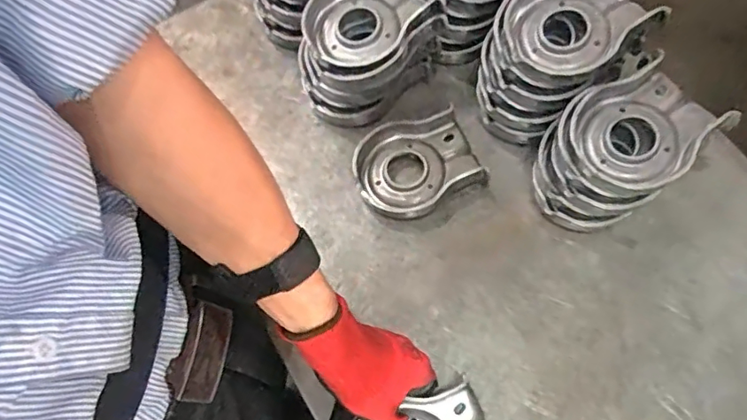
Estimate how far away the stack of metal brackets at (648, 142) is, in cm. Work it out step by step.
Edge pixels: (546, 217), (679, 87)
Actual size ≈ 17.3 cm
Size in the image = √((679 - 546)² + (217 - 87)²) = 186 px
Focal length ≈ 540 px
Distance = focal length · actual size / size in the image = 540 · 17.3 / 186 = 50.2 cm
